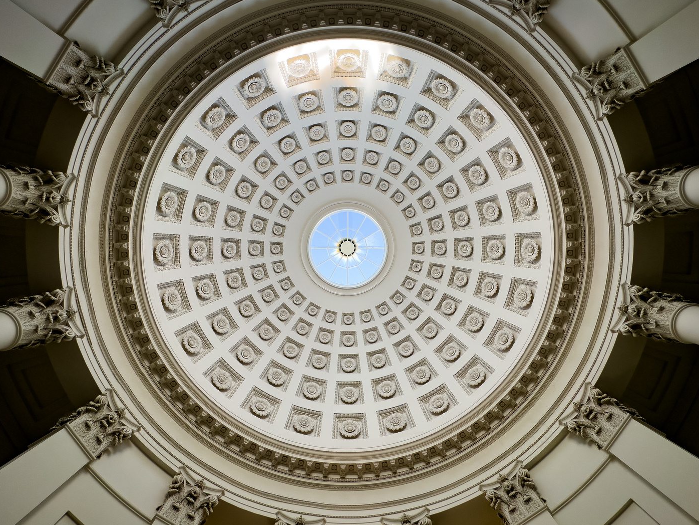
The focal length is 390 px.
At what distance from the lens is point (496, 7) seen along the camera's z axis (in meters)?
11.2

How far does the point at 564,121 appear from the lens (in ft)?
42.8

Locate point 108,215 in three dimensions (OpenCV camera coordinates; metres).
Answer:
(-8.53, -1.65, 13.62)

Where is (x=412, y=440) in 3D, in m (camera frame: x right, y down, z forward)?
(2.76, 7.79, 16.96)

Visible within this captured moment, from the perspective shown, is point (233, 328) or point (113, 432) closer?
point (113, 432)

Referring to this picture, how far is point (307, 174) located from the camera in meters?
21.4

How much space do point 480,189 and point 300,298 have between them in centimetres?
1182

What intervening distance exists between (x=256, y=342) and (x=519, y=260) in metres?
13.9

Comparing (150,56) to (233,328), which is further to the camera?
(233,328)

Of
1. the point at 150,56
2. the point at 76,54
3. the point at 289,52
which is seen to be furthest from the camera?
the point at 289,52

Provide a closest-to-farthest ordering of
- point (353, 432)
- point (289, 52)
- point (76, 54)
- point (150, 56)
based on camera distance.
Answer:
point (76, 54) → point (150, 56) → point (289, 52) → point (353, 432)

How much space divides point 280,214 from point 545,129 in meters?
14.0

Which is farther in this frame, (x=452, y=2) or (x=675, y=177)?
(x=452, y=2)

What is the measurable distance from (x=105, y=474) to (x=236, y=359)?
7789 millimetres

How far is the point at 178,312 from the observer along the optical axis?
17547 mm

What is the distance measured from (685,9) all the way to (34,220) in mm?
17624

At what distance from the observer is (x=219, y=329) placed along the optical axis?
1946 cm

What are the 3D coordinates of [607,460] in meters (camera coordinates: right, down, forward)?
(8.21, 6.28, 12.29)

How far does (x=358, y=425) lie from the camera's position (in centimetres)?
1920

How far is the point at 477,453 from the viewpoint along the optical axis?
15.7 metres

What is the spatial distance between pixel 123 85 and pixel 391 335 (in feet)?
56.7

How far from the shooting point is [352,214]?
940 inches

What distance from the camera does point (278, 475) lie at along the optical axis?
52.0 ft
